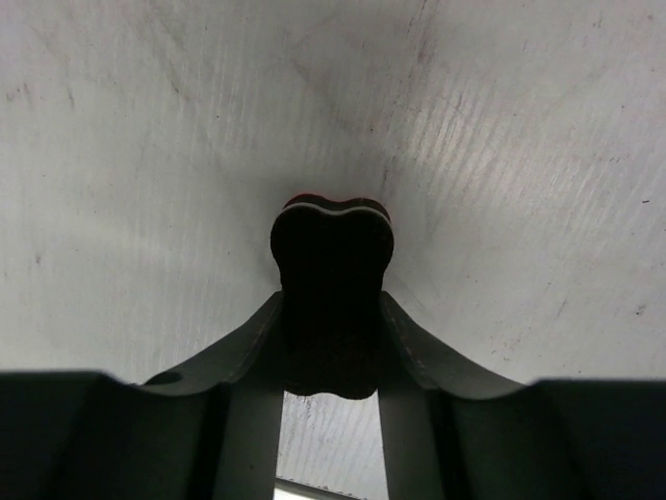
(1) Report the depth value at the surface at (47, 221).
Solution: Estimated at 15.6 cm.
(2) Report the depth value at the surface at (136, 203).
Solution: Estimated at 15.2 cm.
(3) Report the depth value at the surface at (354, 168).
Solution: Estimated at 14.4 cm.
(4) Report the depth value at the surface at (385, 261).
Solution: Estimated at 13.3 cm.
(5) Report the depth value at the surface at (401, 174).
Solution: Estimated at 14.3 cm.
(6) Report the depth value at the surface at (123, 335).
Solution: Estimated at 17.0 cm.
